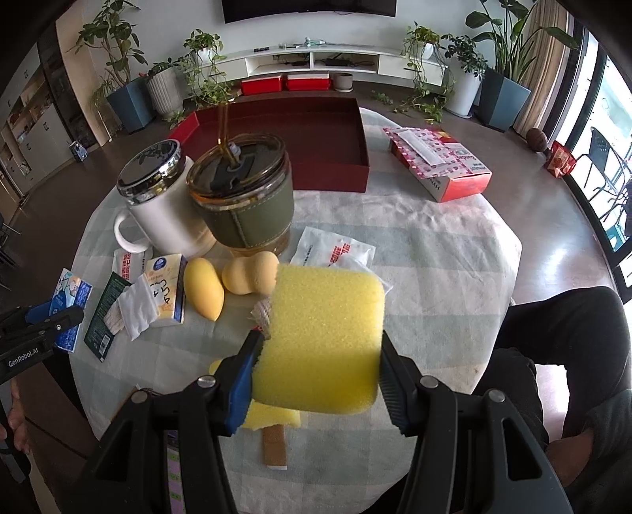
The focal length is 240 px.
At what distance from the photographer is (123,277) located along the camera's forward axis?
23.4 cm

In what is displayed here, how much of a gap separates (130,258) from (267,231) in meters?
0.20

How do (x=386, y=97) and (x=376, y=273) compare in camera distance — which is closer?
(x=376, y=273)

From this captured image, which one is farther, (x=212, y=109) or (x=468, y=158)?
(x=212, y=109)

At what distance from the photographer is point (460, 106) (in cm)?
134.0

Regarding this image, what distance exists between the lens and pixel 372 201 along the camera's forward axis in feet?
0.95

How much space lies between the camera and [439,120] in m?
1.31

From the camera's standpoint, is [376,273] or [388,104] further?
[388,104]

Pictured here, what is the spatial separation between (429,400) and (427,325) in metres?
0.16

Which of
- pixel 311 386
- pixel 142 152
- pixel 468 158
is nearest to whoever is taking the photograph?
pixel 311 386

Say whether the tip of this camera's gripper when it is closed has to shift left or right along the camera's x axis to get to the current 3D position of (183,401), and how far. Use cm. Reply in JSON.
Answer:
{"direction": "left", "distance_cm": 4.3}

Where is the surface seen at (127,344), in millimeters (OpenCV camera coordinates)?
(-213, 79, 203)

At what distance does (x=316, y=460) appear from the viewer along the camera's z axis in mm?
157

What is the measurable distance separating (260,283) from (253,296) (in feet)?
0.10

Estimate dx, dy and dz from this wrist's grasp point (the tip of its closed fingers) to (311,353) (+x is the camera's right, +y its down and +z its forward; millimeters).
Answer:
(-4, -5, -35)

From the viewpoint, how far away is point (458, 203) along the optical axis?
0.29m

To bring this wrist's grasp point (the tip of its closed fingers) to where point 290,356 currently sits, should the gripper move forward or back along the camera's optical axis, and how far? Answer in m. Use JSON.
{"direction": "back", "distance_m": 0.035}

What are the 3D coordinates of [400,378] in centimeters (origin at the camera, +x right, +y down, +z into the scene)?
(2.9, 3.7, 7.6)

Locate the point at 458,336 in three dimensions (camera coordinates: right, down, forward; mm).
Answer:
(139, 61, 204)

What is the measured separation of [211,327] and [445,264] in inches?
10.05

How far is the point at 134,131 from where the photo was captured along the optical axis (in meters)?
1.53

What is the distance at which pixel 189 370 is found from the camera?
0.19 m

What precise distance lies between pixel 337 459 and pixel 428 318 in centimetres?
15.4

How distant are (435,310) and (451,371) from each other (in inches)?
2.48

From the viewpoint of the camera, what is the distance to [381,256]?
0.25 m

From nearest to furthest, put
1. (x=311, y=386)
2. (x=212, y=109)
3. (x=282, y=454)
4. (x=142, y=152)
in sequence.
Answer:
(x=311, y=386) → (x=282, y=454) → (x=142, y=152) → (x=212, y=109)

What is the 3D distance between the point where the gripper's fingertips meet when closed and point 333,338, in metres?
0.04
